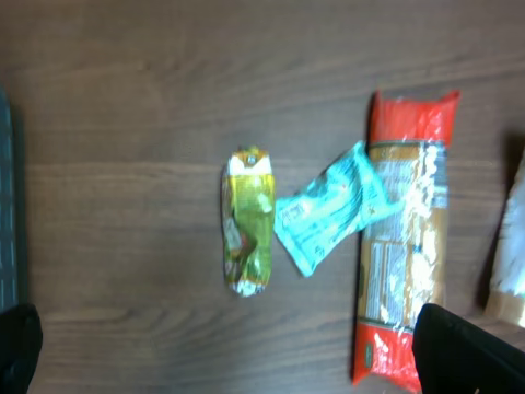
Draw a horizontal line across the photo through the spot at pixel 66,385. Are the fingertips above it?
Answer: yes
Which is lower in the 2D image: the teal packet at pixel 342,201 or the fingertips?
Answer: the fingertips
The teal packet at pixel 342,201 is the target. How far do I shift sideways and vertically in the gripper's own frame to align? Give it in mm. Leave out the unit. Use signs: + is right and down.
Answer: [+123, +90]
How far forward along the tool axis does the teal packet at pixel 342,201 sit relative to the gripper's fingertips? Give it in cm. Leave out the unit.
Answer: 25.2
